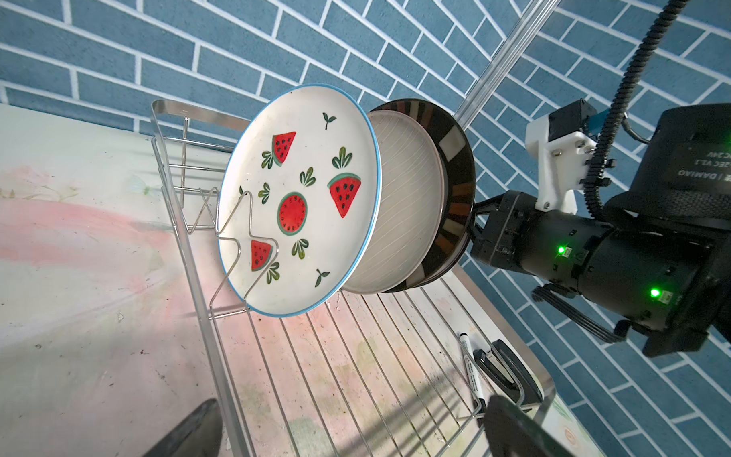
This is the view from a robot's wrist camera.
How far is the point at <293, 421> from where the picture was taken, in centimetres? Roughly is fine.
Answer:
23
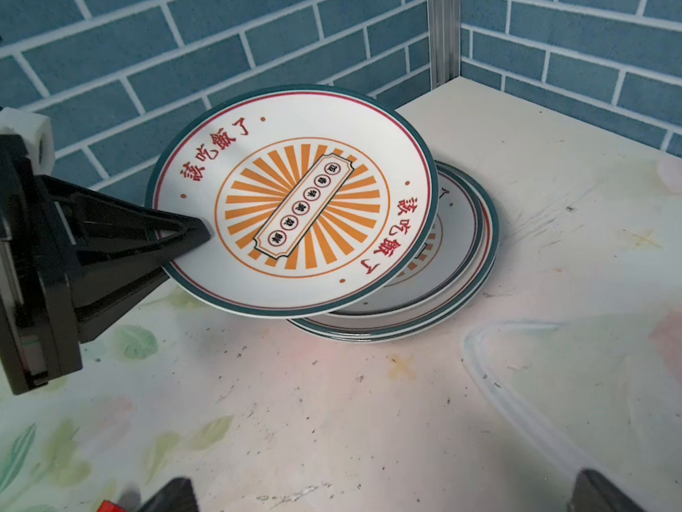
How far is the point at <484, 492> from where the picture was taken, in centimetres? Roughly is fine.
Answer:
20
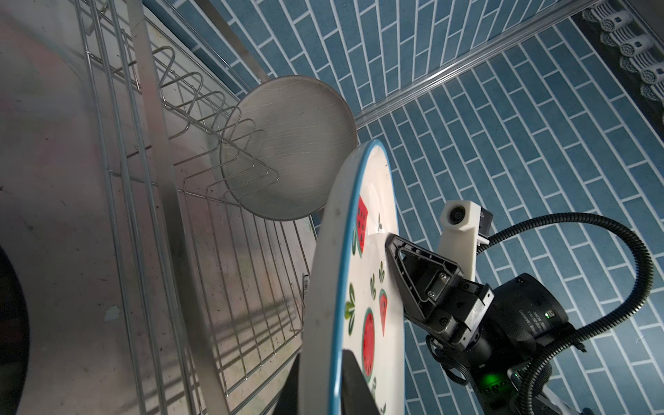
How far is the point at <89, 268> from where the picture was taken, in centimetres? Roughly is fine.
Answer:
18
